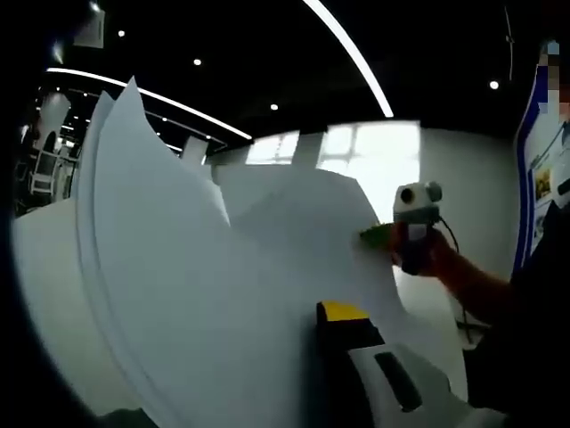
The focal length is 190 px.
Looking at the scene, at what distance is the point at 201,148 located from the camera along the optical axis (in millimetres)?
5135

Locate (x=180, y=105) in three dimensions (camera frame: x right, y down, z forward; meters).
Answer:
(-2.507, -2.301, 2.887)

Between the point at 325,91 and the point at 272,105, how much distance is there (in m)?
0.934

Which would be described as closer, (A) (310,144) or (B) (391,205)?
(B) (391,205)

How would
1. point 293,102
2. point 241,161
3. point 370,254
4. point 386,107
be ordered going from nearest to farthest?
point 370,254
point 386,107
point 293,102
point 241,161

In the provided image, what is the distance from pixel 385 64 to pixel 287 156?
269.1 centimetres

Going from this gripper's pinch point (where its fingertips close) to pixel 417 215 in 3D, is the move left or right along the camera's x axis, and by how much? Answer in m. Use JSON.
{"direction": "right", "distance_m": 0.186}

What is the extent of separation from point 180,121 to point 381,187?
202.47 inches

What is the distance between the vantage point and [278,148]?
4.118 m

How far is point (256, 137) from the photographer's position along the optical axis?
468.7 cm

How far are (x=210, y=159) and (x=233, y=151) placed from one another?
1625 mm

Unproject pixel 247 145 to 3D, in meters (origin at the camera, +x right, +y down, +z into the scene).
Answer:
(-1.474, -1.957, 4.958)

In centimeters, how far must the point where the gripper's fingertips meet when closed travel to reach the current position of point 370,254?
12.5

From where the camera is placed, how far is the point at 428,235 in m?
0.246

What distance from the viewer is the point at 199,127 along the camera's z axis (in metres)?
4.375

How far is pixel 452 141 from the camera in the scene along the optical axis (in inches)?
73.38

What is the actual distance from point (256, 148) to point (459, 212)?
4590 millimetres

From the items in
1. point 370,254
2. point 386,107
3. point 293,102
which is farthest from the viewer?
point 293,102

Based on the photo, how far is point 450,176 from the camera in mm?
1867

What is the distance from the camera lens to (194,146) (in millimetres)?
4940

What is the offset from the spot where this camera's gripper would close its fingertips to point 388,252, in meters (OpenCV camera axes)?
(0.129, 0.003, 0.116)

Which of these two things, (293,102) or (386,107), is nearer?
(386,107)

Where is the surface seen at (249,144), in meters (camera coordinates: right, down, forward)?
(-1.388, -1.994, 4.926)

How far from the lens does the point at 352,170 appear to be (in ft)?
9.417

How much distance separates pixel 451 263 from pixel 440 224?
7.135ft

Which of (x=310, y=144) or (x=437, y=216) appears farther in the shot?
(x=310, y=144)
